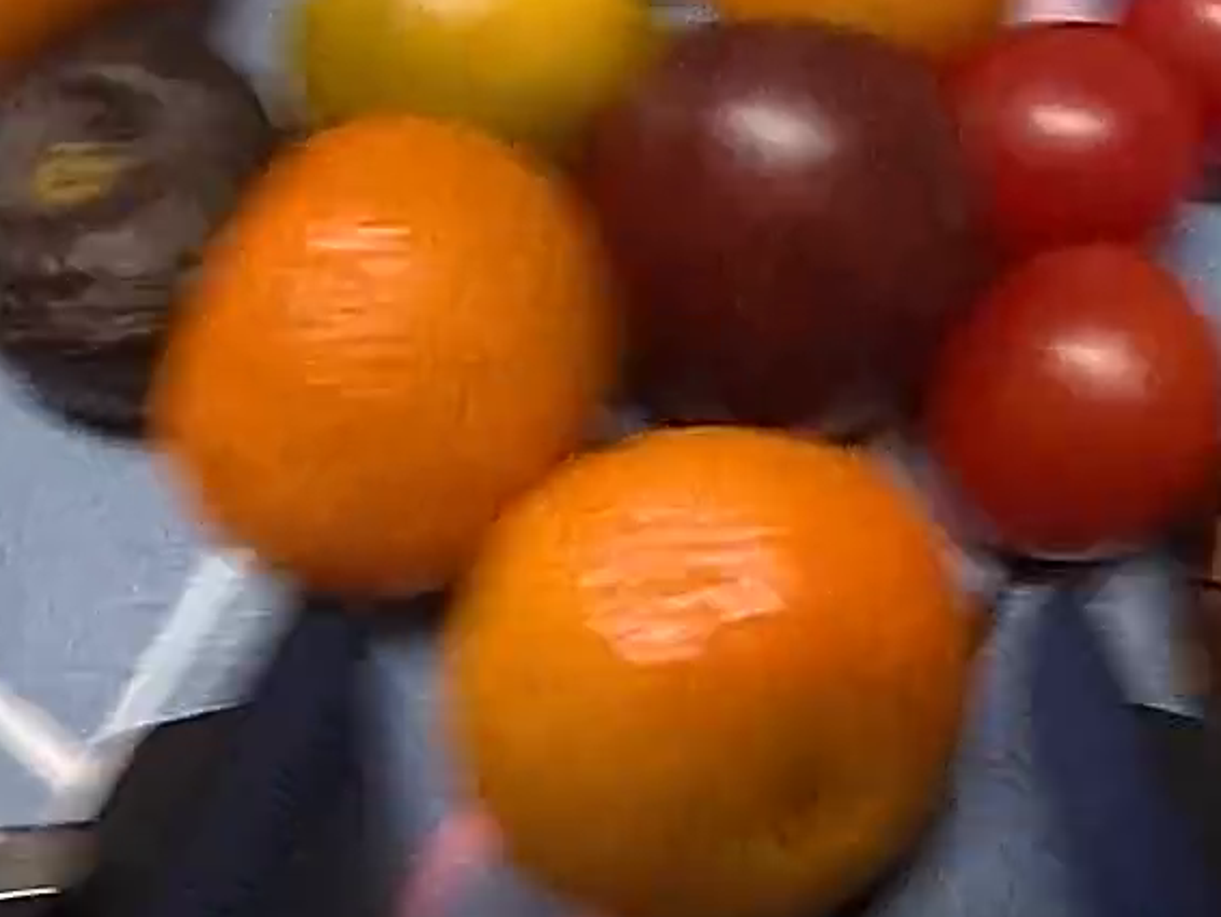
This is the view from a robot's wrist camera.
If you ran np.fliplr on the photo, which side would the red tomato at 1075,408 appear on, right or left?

Left.

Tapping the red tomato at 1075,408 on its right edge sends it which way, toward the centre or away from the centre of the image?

Toward the centre.

